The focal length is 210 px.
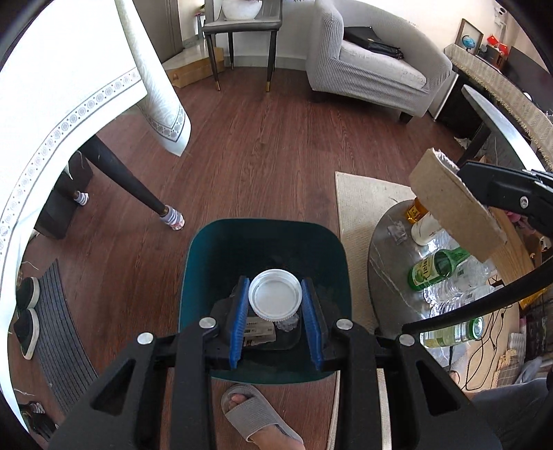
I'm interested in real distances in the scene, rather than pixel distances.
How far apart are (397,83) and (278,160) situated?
0.74m

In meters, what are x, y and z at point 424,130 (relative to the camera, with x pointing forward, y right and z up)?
(1.009, 0.973, 0.638)

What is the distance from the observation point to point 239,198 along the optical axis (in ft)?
2.19

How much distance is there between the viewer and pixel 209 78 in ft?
3.74

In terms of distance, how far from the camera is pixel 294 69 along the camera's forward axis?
49.29 inches

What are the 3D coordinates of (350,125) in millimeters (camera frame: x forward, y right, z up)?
(908, 373, 510)

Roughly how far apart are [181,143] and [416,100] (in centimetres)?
113.7

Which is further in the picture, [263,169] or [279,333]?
[263,169]

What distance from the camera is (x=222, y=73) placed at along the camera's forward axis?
1.19 meters

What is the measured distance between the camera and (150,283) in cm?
52.1

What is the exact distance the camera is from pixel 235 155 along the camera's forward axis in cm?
76.0

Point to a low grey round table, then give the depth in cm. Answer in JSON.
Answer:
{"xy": [386, 249], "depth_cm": 45.9}

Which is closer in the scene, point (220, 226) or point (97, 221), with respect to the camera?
point (220, 226)

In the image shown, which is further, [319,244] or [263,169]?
[263,169]

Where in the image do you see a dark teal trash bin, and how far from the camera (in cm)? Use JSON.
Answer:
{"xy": [207, 249], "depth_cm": 32.7}

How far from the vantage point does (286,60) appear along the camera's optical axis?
3.882 ft

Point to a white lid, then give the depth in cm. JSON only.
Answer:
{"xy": [274, 294], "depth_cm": 12.7}

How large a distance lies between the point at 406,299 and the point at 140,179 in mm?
951

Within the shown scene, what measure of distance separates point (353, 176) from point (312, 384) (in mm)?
696

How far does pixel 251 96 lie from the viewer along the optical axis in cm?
99.8
